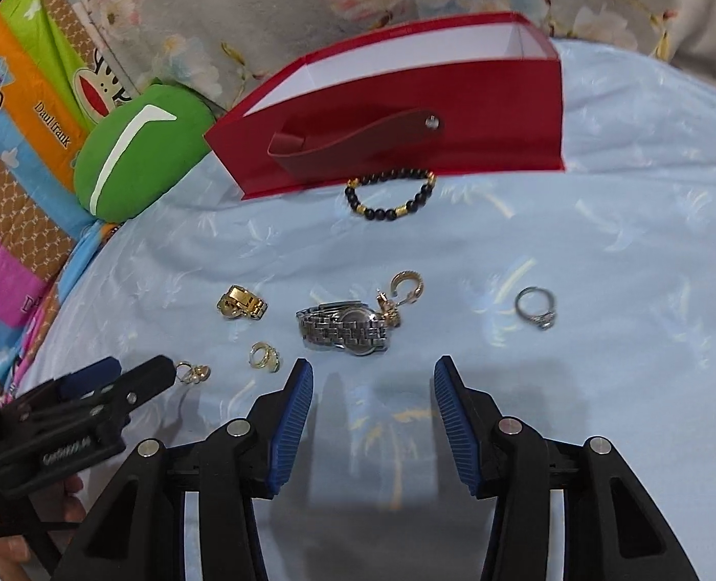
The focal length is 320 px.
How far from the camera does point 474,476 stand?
6.5 cm

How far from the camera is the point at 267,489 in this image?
64 mm

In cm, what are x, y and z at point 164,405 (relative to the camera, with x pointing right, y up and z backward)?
(-13.1, -7.7, -17.5)

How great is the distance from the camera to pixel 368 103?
202mm

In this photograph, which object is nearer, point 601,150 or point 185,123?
point 601,150

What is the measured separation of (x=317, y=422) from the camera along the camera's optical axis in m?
0.14

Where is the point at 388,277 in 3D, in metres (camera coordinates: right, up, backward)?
(0.017, 0.008, -0.181)

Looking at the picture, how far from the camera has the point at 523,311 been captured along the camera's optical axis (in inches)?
5.38

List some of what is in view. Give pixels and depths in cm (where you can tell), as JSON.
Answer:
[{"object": "black bead bracelet", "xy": [390, 193]}, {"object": "gold hoop earring", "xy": [408, 284]}, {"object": "silver watch", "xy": [344, 329], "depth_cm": 15.4}, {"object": "silver ring", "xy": [535, 308]}]

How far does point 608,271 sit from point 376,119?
0.611 ft

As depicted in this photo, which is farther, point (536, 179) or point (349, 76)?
point (349, 76)

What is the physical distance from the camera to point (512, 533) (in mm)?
42

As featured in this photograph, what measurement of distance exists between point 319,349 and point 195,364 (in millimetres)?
94

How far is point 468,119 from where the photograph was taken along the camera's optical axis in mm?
188

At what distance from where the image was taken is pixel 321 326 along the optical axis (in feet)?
0.53

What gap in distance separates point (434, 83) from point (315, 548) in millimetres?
263

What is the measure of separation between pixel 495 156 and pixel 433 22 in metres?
0.26

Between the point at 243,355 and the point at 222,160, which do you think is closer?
the point at 243,355
